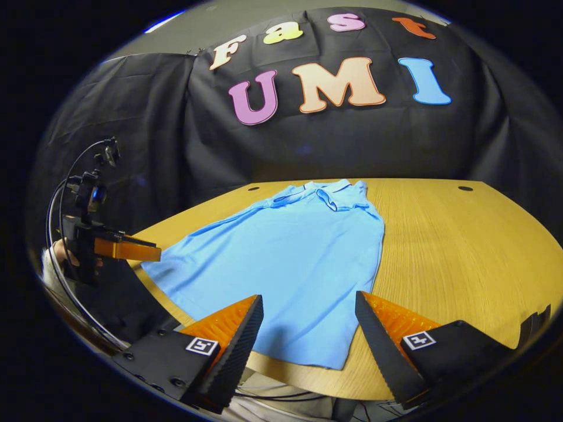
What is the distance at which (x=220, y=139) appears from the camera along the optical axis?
0.95 metres

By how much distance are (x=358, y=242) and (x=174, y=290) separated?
320 millimetres

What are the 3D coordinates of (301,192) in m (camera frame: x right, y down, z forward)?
(0.061, -0.066, 0.583)

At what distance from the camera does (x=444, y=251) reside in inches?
7.57

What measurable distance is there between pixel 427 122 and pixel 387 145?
0.22 m

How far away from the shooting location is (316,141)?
746 mm

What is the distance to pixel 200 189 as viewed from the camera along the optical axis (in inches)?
43.17

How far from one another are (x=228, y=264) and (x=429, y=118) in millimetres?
848

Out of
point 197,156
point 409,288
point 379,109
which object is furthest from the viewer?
point 197,156

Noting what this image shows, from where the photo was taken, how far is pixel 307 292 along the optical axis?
0.21 m

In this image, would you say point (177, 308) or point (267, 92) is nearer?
point (177, 308)

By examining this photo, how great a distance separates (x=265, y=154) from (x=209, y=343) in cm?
90.4

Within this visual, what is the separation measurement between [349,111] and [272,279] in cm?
73.9

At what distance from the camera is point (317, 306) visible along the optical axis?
179mm

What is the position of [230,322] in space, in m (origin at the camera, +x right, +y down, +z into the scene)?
(-0.036, 0.080, 0.098)

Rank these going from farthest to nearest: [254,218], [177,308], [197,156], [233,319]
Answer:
[197,156], [254,218], [177,308], [233,319]

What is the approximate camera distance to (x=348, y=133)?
2.190 feet

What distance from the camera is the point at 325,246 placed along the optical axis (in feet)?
0.97

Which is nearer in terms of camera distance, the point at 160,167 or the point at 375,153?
the point at 375,153

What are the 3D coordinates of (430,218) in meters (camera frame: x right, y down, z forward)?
(0.300, 0.015, 0.291)

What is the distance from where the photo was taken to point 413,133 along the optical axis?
20.91 inches

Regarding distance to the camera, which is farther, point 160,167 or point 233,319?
point 160,167

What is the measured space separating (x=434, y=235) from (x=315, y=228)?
0.757 feet
